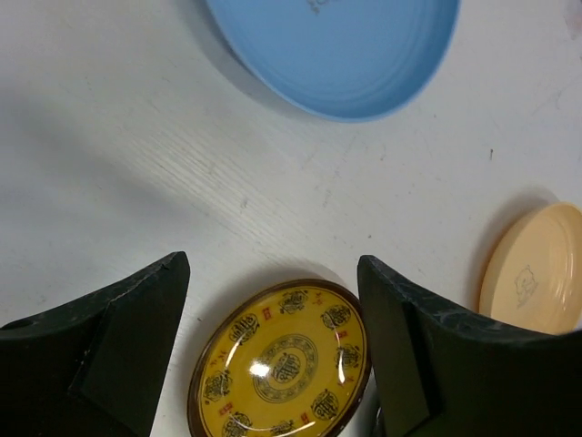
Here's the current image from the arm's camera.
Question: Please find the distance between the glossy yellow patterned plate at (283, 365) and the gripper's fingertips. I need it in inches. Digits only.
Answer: 5.8

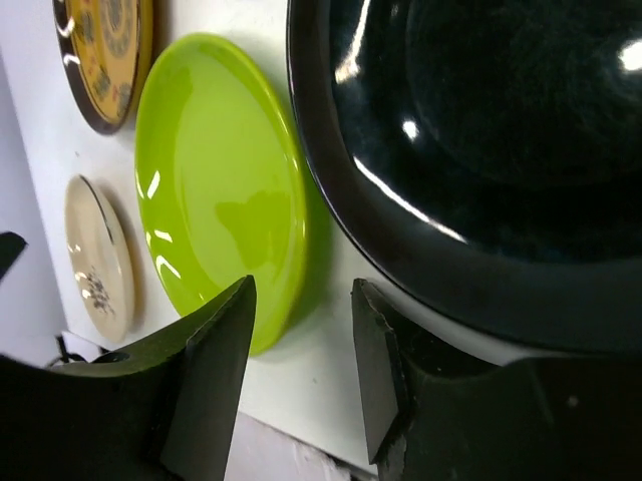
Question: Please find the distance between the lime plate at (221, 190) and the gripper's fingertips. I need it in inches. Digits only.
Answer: 3.2

